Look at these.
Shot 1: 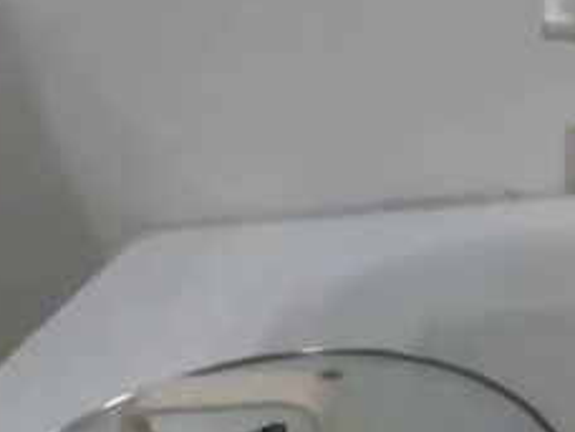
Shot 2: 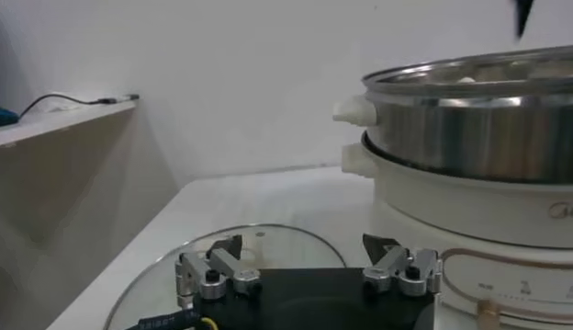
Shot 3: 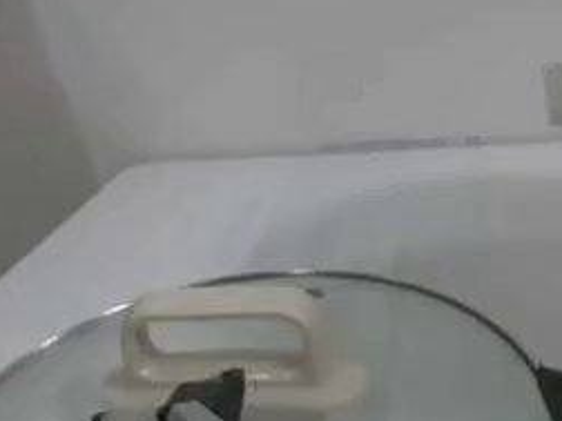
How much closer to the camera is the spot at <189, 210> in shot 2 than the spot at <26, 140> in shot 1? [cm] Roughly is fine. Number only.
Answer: 18
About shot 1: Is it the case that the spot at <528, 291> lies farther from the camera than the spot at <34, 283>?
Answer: no
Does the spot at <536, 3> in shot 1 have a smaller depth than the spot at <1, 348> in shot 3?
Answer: no
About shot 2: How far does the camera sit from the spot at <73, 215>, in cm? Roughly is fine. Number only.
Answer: 84
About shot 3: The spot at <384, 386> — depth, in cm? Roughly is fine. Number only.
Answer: 35
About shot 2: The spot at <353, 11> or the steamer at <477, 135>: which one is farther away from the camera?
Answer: spot at <353, 11>
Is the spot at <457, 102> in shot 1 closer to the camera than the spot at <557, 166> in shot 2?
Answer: no
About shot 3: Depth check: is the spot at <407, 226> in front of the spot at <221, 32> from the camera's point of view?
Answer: yes
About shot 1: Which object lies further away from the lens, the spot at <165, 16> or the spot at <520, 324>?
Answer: spot at <165, 16>
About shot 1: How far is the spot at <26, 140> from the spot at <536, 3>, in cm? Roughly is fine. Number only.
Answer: 46
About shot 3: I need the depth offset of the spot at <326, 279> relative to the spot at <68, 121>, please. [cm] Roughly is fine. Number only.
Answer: -30
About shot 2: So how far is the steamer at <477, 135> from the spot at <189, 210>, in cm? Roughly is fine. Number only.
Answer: 52
